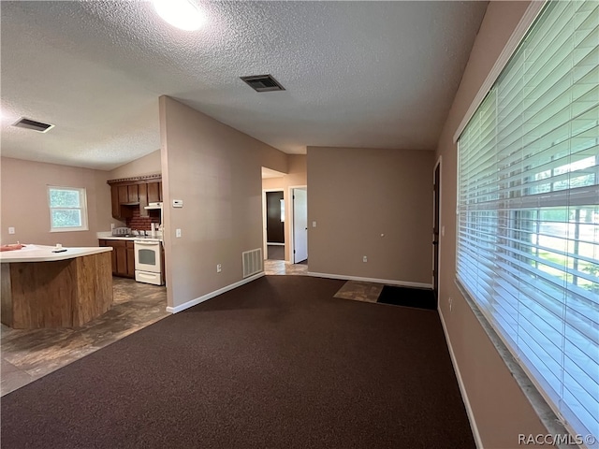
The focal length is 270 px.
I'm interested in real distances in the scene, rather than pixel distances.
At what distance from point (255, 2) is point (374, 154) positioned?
3820 mm

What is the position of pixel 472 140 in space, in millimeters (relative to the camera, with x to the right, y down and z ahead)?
(1301, -631, 2020)

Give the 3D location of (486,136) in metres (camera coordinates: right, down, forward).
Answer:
(1.14, -0.54, 1.64)

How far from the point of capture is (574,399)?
0.77 m

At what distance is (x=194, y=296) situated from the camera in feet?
12.8

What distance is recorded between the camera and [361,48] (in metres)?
2.08

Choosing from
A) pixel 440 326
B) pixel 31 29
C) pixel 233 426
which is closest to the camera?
pixel 233 426

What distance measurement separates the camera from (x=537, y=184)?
3.26 ft

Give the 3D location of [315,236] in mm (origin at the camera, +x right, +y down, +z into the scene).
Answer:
(341, 244, 5586)

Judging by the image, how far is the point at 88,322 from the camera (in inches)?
131

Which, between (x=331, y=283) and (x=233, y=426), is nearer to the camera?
(x=233, y=426)

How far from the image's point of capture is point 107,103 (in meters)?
3.37

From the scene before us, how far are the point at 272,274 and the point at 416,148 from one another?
3.77 metres

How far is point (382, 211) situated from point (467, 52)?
3277 millimetres

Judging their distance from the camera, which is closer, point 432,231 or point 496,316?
point 496,316

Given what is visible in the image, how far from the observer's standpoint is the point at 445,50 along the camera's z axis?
2033mm

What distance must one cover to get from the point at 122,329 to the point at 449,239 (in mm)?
3831

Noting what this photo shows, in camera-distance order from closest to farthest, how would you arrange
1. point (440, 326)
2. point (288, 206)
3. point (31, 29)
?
point (31, 29)
point (440, 326)
point (288, 206)

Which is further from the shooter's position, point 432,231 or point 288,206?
point 288,206

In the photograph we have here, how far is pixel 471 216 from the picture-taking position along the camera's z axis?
2.03 meters

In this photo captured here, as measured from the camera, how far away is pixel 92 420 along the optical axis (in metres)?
1.77

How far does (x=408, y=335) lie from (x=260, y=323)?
67.5 inches

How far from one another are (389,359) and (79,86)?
4291 millimetres
